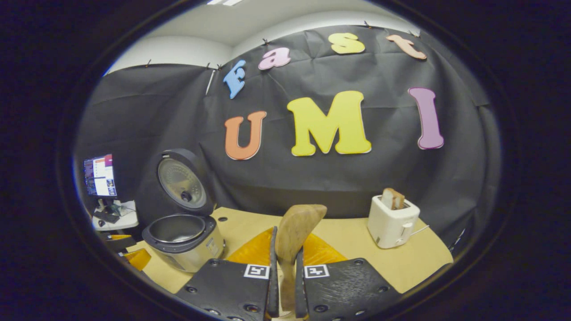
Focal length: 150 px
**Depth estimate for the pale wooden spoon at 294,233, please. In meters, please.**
0.093 m.

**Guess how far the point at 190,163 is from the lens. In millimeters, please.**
353 mm.

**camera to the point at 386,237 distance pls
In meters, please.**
0.340 m.

